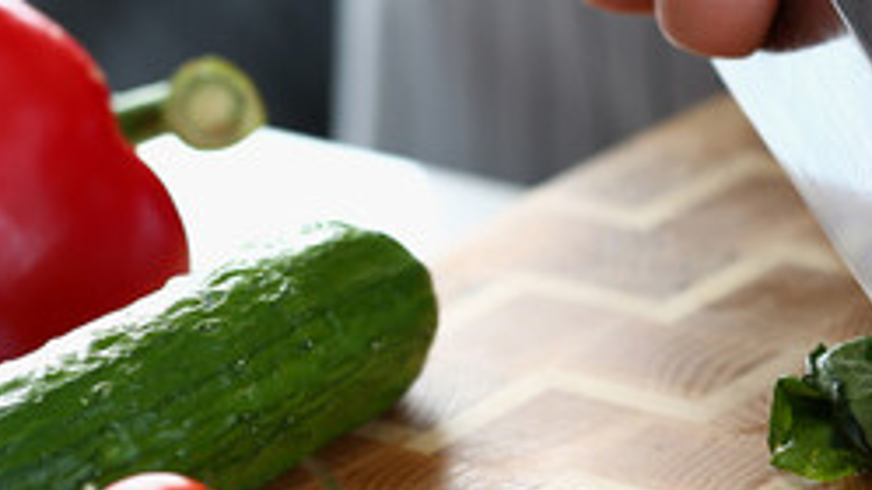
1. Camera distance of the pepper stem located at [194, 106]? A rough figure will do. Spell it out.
Seven hundred seventy-five millimetres
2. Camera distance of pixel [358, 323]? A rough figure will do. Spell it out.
Seven hundred thirteen millimetres
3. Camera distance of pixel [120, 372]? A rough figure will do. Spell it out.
Six hundred eighty millimetres
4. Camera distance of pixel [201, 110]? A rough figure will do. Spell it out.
Seven hundred seventy-six millimetres
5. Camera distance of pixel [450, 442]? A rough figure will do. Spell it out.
Seven hundred twenty-eight millimetres
